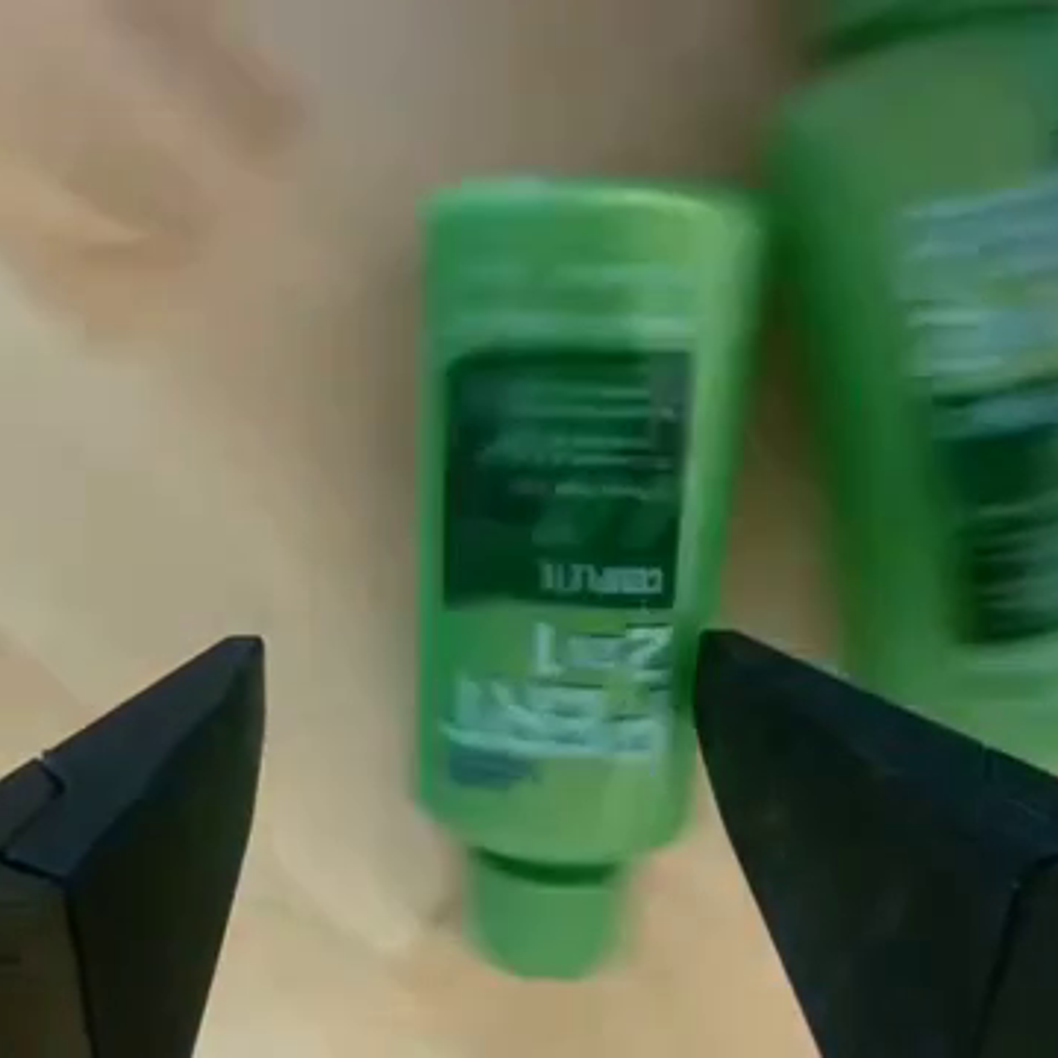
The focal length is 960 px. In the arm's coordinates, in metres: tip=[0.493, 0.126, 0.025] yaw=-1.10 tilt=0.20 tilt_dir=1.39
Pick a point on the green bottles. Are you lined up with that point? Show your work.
Green bottles: pixel (568, 559)
Spot straight below the gripper: (502, 689)
Offset right in the image ≈ 0.007 m
Offset up in the image ≈ 0.016 m
Image right, in the arm's axes = (cos(yaw), sin(yaw)) = (cos(-1.10), sin(-1.10)) = (0.454, -0.891)
Image up, in the arm's axes = (-sin(yaw), cos(yaw)) = (0.891, 0.454)
Move = offset right × image right + offset up × image up = 0.007 × (0.454, -0.891) + 0.016 × (0.891, 0.454) = (0.017, 0.001) m
Target = tip + move = (0.493, 0.126) + (0.017, 0.001) = (0.510, 0.127) m
Distance to move = √(0.017² + 0.001²) = 0.017 m
Lined up (within 0.02 m)? 0.017 < 0.02, so yes
